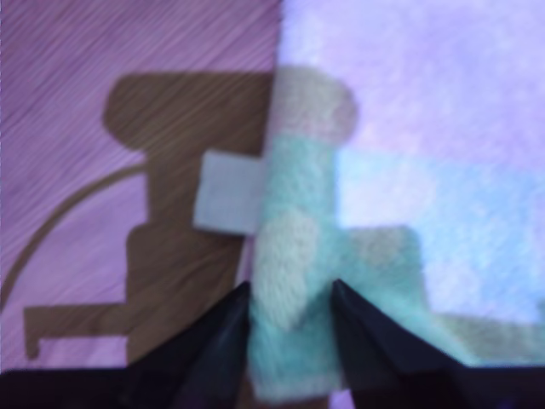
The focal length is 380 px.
Operator: Which is the more distant of the spot at (x=312, y=281) and the spot at (x=182, y=180)?
Robot: The spot at (x=182, y=180)
Operator: Which is the more distant of the spot at (x=375, y=286) and the spot at (x=226, y=357)?
Robot: The spot at (x=375, y=286)
Operator: Which is the more distant of the spot at (x=95, y=25) and the spot at (x=383, y=332)?
Robot: The spot at (x=95, y=25)
